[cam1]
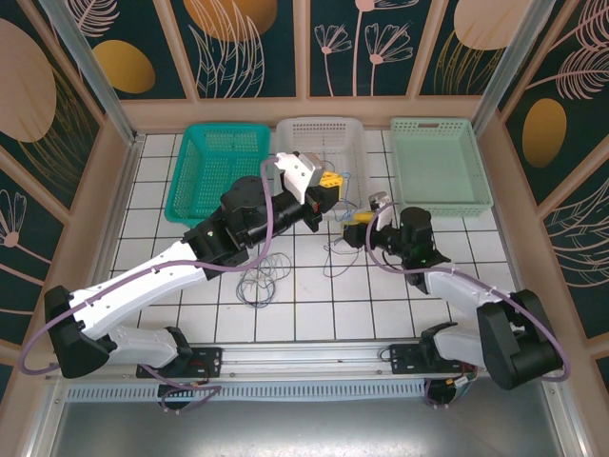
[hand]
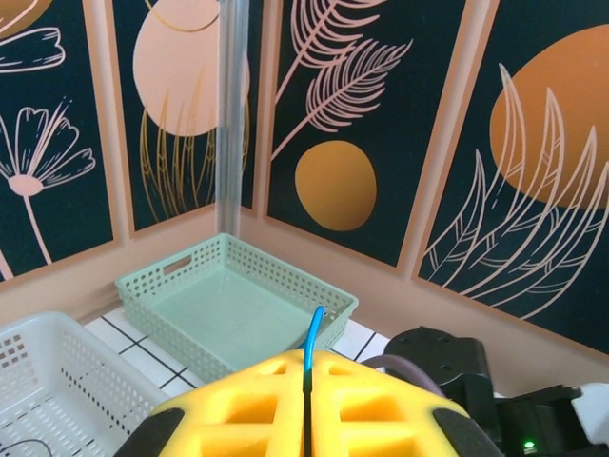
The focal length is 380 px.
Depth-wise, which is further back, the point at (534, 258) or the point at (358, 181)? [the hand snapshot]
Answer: The point at (358, 181).
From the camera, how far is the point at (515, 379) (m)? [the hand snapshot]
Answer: 0.642 m.
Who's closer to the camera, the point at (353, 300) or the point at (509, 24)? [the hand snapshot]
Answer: The point at (509, 24).
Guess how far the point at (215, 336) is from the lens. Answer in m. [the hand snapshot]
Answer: 0.641 m.
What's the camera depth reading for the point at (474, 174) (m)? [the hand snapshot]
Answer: 0.577 m.
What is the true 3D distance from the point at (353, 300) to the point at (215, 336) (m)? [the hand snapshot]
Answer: 0.244 m.
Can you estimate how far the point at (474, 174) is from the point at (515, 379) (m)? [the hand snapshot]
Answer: 0.363 m.
